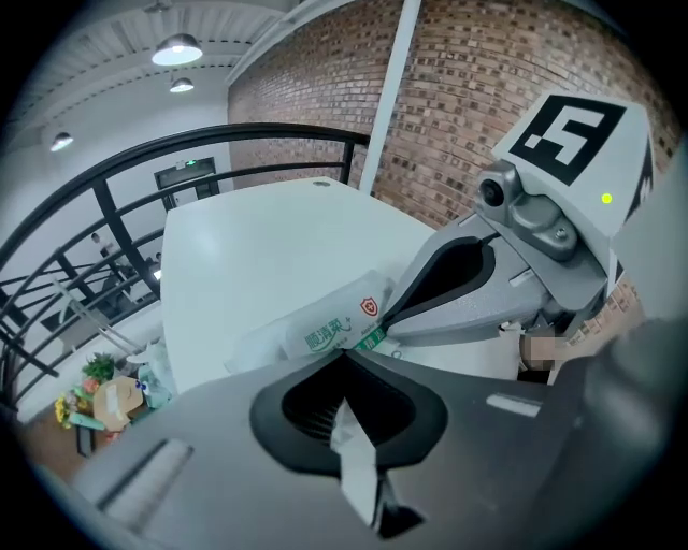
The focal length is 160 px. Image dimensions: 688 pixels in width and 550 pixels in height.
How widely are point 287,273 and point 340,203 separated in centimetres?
30.1

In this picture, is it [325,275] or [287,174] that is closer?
[325,275]

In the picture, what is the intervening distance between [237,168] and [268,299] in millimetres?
5623

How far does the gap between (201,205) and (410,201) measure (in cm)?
117.8

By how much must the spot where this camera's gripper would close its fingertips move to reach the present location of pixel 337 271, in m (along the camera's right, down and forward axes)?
(-0.019, -0.053, 0.152)

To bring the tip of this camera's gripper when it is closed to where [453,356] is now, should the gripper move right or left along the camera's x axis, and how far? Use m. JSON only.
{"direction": "right", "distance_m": 0.139}

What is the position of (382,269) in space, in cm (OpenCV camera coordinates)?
(6.8, -0.4, 28.1)

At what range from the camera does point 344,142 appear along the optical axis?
37.38 inches

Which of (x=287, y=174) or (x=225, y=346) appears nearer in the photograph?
(x=225, y=346)

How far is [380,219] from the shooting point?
1.364ft

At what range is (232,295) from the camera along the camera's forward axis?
195 millimetres

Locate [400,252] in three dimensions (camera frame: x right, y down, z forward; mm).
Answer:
(117, -38, 323)

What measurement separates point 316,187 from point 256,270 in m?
0.414

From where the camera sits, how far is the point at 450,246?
11.0 centimetres

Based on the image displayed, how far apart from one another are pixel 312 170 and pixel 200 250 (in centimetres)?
180.9

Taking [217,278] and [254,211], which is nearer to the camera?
[217,278]

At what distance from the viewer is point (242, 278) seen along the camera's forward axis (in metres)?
0.218

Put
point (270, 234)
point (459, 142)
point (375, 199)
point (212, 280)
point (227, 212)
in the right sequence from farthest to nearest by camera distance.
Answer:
point (459, 142)
point (375, 199)
point (227, 212)
point (270, 234)
point (212, 280)

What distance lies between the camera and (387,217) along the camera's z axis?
0.434 metres

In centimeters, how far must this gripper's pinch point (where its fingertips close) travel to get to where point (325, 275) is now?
15.3

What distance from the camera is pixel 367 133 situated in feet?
3.420

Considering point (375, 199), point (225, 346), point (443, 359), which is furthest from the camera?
point (375, 199)

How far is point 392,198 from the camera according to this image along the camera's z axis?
1.157 meters

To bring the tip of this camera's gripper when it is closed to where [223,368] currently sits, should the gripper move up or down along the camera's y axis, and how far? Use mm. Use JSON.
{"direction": "down", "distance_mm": 49}

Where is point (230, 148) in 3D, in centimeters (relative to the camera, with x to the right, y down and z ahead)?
(-353.1, -384.1, 373.8)

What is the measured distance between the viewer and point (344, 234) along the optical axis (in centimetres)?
33.9

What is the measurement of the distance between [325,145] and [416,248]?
1.624 meters
